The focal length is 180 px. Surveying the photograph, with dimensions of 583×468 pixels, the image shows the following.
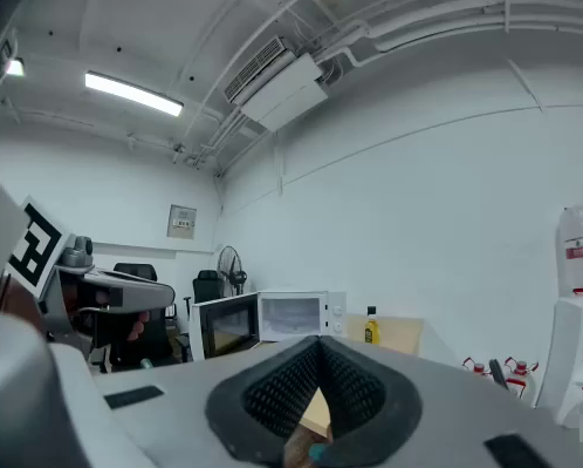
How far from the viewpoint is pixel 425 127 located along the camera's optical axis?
3.396ft

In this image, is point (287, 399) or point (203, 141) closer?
point (287, 399)

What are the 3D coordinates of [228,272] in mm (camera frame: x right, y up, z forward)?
(-735, -439, 2019)

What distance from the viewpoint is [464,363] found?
53.7 centimetres

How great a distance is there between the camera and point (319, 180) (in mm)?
1735

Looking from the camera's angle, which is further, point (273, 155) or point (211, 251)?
point (211, 251)

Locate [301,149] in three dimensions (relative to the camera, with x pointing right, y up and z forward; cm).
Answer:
(9.6, 100.9, 202.7)

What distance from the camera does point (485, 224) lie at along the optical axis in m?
0.69

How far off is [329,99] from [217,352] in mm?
2533

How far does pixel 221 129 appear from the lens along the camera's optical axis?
237.4 centimetres

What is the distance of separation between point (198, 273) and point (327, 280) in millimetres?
2430

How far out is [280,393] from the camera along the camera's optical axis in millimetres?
59

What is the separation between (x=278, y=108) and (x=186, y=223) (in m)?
2.30

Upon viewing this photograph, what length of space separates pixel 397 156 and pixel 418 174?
23.8 cm

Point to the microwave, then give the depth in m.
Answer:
(287, 317), 0.784 m

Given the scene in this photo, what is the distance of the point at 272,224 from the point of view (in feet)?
7.08

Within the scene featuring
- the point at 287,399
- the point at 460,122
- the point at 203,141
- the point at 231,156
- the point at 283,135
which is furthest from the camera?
the point at 231,156

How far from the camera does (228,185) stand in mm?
3306
